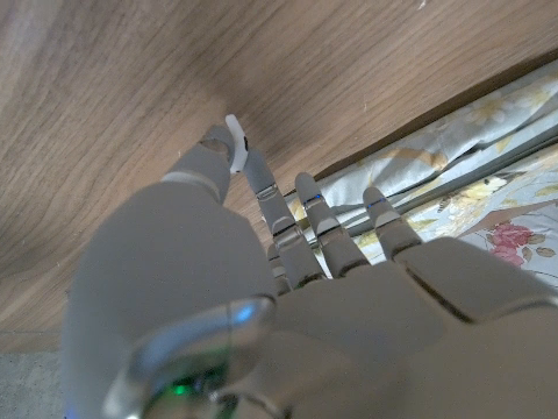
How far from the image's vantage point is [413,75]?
0.610 feet

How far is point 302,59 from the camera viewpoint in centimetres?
16.2

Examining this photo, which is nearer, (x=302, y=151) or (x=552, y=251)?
(x=302, y=151)

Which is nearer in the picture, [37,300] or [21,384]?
[37,300]

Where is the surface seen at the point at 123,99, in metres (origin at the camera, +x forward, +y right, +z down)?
(0.162, -0.096, -0.063)

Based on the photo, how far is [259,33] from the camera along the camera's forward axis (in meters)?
0.14

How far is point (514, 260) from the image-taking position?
1.515 ft

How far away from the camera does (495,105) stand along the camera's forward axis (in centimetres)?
18.5

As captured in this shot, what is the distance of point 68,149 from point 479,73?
30.6 centimetres

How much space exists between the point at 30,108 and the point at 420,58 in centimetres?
24.8

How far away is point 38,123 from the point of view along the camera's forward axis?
0.16m

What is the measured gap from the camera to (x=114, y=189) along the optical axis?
0.742 feet

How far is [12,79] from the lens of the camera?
0.463 feet

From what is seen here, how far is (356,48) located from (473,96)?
0.402ft

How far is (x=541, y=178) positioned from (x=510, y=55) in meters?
0.16

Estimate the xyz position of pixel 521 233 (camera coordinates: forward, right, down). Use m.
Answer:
(0.467, 0.440, 0.040)

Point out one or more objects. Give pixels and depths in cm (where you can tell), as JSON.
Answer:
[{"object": "cloth", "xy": [541, 187], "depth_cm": 28.8}, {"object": "small white AirPod", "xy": [235, 132]}]

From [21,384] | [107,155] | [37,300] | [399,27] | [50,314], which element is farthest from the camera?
[21,384]
